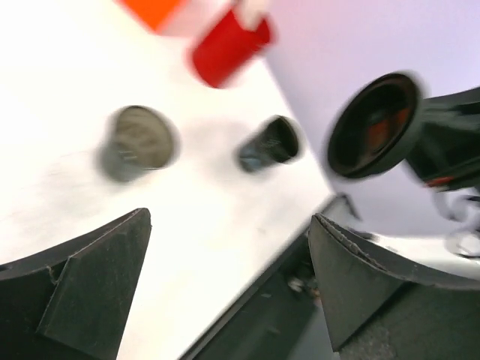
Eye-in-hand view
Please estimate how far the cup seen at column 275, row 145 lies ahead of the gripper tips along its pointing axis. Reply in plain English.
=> Only counting the approach direction, the cup seen at column 275, row 145 is forward of the fingertip plane by 30.2 cm.
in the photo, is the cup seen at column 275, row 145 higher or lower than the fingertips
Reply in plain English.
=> In the photo, the cup seen at column 275, row 145 appears higher than the fingertips.
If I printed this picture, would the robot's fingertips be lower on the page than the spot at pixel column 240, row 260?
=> No.
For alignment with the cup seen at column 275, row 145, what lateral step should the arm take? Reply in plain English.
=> For the fingers to line up with the cup seen at column 275, row 145, the hand should shift 6.6 cm to the right.
